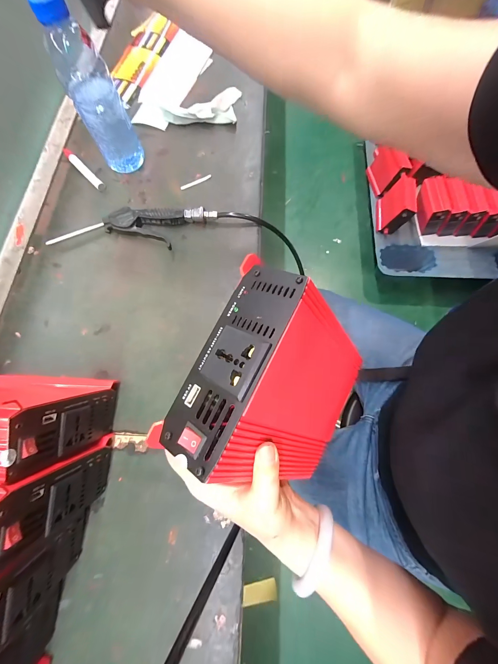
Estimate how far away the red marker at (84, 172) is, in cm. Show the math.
Edges: (63, 149), (103, 190)
Actual span parallel to the image plane ≈ 10.8 cm
Span in the image = √((103 − 63)² + (190 − 149)²) = 57 px
Focal length ≈ 260 px
Distance from the camera = focal length × actual span / span in the image = 260 × 10.8 / 57 = 49.3 cm
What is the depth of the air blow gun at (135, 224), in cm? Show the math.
Edges: (45, 244), (216, 211)
Actual span parallel to the image plane ≈ 29.5 cm
Span in the image = √((216 − 45)² + (244 − 211)²) = 174 px
Distance from the camera = focal length × actual span / span in the image = 260 × 29.5 / 174 = 44.1 cm
